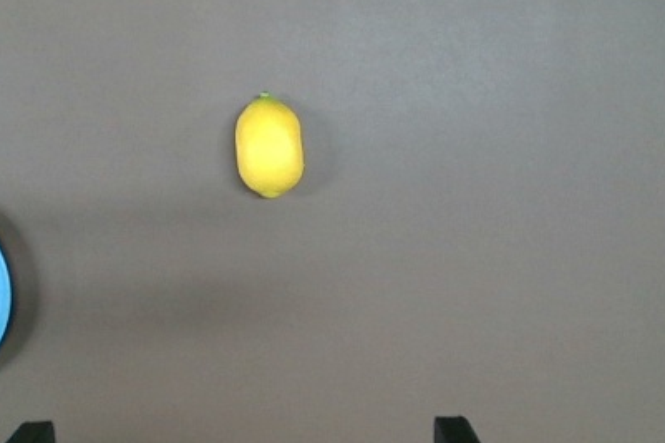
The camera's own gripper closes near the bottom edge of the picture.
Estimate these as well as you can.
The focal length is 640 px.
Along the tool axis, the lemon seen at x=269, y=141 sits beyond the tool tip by 15in.
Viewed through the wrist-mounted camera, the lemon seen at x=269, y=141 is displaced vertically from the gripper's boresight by 2in up.
